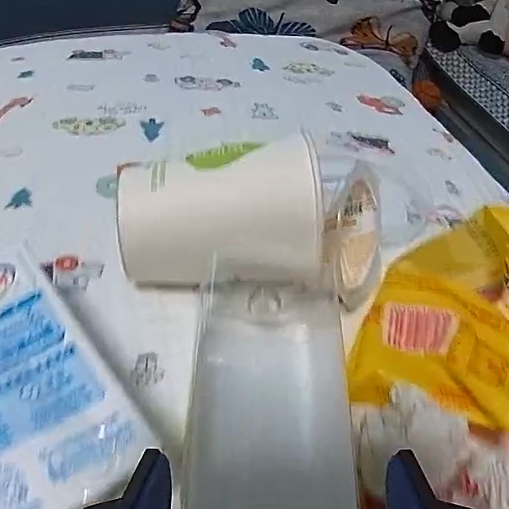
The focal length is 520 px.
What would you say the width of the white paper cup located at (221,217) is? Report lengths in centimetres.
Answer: 5.8 cm.
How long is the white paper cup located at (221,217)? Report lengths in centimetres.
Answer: 8.3 cm.
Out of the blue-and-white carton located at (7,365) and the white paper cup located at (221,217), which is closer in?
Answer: The blue-and-white carton.
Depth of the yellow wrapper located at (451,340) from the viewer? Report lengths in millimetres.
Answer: 199 mm.
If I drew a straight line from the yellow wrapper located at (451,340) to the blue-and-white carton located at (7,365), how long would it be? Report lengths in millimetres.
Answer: 164 mm.
